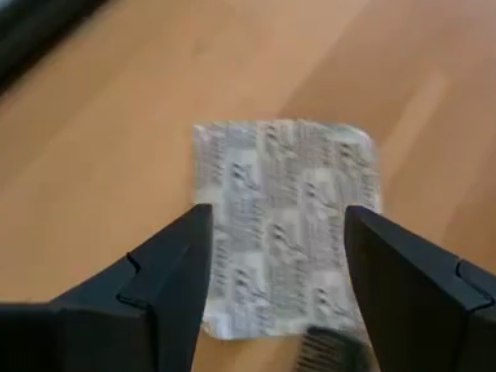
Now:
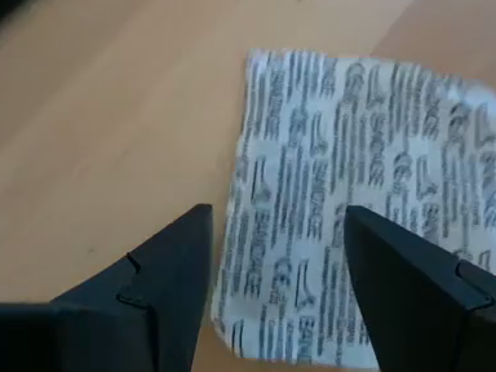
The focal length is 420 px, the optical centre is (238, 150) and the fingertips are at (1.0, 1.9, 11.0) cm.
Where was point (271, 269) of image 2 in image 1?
[232, 277]
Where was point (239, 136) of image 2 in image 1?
[191, 187]
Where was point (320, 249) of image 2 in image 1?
[264, 259]
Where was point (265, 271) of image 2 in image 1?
[228, 279]
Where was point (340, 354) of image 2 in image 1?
[287, 328]
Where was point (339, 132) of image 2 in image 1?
[264, 174]
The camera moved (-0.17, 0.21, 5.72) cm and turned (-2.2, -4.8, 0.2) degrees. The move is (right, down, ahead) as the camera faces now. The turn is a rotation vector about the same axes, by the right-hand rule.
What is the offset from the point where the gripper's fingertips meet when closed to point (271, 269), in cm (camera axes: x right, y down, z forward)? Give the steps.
In image 1: (232, 277)
Lens distortion: small
Corrected for the turn = (232, 277) rotated by (2.2, 4.8, -0.2) degrees = (268, 260)
Shift in y = 260 - 269 = -9 px, too small to triangulate
Depth: about 11.3 cm
Right of the camera = (x - centre x) * depth / focal length = (271 - 238) * 11.3 / 420 = 0.9 cm
Down from the camera = (y - centre y) * depth / focal length = (269 - 150) * 11.3 / 420 = 3.2 cm
Offset = (right, down, depth) - fingertips = (0.9, 3.2, 11.3) - (1.0, 1.9, 11.0) = (-0.1, 1.3, 0.3) cm
If I closed now, would that point be between the fingertips? maybe
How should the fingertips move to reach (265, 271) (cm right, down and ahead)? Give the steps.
In image 1: (228, 279)
Lens distortion: small
Corrected for the turn = (228, 279) rotated by (2.2, 4.8, -0.2) degrees = (264, 262)
Shift in y = 262 - 271 = -9 px, too small to triangulate
Depth: about 11.3 cm
Right of the camera = (x - centre x) * depth / focal length = (265 - 238) * 11.3 / 420 = 0.7 cm
Down from the camera = (y - centre y) * depth / focal length = (271 - 150) * 11.3 / 420 = 3.3 cm
Offset = (right, down, depth) - fingertips = (0.7, 3.3, 11.3) - (1.0, 1.9, 11.0) = (-0.3, 1.4, 0.3) cm
If I closed now, would that point be between the fingertips? maybe
